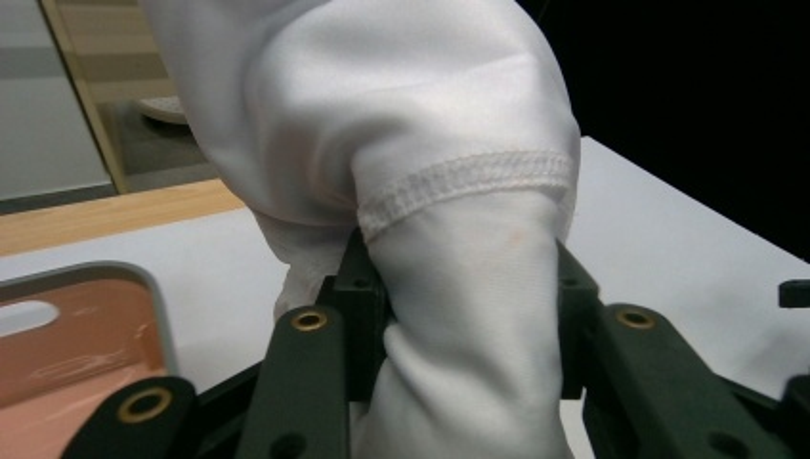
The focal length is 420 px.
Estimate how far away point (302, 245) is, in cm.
11.3
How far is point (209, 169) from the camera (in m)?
1.519
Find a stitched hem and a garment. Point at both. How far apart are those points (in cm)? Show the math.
Stitched hem: at (488, 173), depth ≈ 6.9 cm
Garment: at (379, 109), depth ≈ 7.3 cm
Offset across the image ≈ 2.2 cm
Depth offset = 7.3 - 6.9 = 0.4 cm
Distance = √(offset across the image² + depth offset²) = √(2.2² + 0.4²) = 2.2 cm
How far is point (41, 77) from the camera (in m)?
1.041
